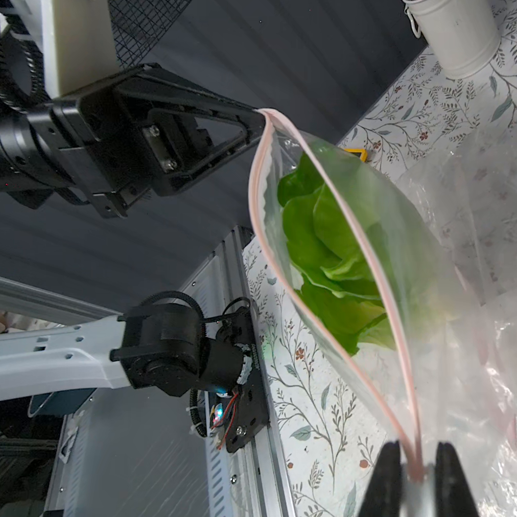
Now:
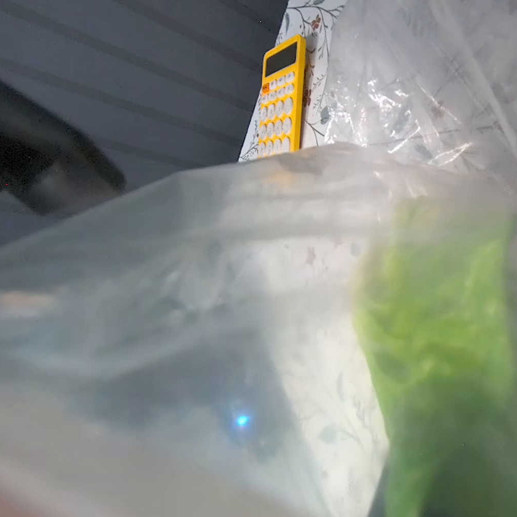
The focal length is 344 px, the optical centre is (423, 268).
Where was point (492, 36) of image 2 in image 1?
[487, 207]
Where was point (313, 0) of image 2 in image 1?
[379, 131]
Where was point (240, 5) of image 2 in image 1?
[323, 108]
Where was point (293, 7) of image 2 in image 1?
[363, 127]
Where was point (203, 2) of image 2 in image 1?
[299, 98]
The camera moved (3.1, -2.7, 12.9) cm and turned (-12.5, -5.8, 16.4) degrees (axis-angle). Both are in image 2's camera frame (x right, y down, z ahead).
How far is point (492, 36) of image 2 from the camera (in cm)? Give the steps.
Same point in image 1: (487, 207)
Lens distortion: small, but non-square pixels can throw off triangulation
Depth by eye ≈ 22.3 cm
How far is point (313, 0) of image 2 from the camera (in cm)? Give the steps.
Same point in image 1: (379, 131)
Lens distortion: small, but non-square pixels can throw off triangulation
Depth by eye ≈ 37.8 cm
